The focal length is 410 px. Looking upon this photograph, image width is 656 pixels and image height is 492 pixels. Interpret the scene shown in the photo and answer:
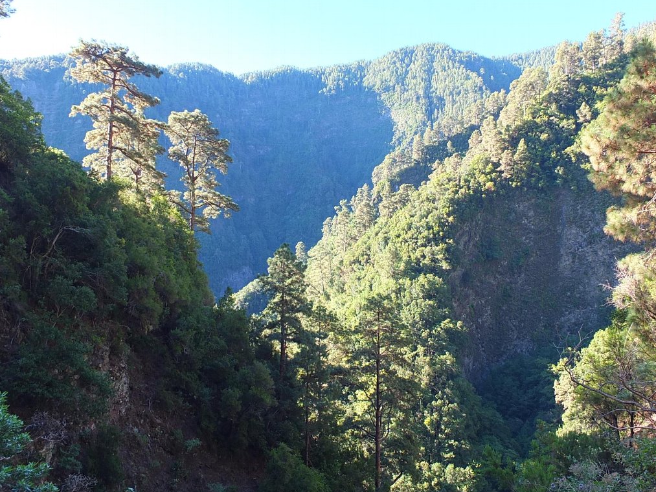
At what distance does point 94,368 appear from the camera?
11145mm

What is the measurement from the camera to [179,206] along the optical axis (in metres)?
22.9

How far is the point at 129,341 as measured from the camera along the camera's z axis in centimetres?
1372

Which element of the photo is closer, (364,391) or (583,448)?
(583,448)

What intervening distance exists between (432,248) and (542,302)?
1664cm

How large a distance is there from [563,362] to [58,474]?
36.3ft

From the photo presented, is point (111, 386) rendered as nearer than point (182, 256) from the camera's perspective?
Yes

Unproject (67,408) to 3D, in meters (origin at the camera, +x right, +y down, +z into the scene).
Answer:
(-5.91, 3.69, 9.53)

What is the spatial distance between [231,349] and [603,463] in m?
12.3

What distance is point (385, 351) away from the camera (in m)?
17.6

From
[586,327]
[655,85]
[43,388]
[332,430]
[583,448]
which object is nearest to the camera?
[43,388]

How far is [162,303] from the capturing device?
14.6 m

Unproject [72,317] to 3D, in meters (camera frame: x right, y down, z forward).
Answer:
(-6.71, 1.88, 11.00)

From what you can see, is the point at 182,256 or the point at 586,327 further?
the point at 586,327

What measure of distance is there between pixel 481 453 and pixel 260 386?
74.6 ft

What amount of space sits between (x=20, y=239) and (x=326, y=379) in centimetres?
1124

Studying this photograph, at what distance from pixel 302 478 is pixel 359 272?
41273mm

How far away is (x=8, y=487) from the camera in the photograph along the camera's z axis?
23.1ft

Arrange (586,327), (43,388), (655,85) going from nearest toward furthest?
(43,388)
(655,85)
(586,327)

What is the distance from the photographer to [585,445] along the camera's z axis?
13.6 metres

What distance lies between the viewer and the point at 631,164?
36.7 feet

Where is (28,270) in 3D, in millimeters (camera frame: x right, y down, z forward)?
(-7340, 594, 10291)

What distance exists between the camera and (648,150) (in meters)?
10.7
